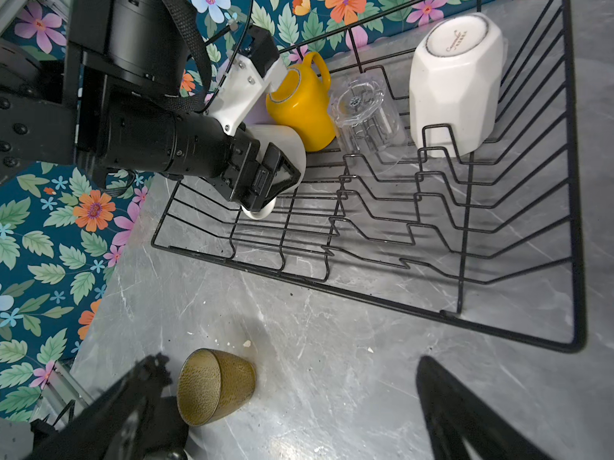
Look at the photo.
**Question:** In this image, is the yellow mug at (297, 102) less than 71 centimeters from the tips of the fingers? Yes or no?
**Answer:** yes

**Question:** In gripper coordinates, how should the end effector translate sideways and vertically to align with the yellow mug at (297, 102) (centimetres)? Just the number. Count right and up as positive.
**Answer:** 2.0, 6.6

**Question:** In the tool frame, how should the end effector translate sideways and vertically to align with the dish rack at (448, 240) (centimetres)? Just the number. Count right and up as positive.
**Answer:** 18.6, -6.1

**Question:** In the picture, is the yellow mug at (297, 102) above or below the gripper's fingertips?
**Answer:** above

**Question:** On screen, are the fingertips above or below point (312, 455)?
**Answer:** above

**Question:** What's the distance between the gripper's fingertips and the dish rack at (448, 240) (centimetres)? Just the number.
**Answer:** 27.1

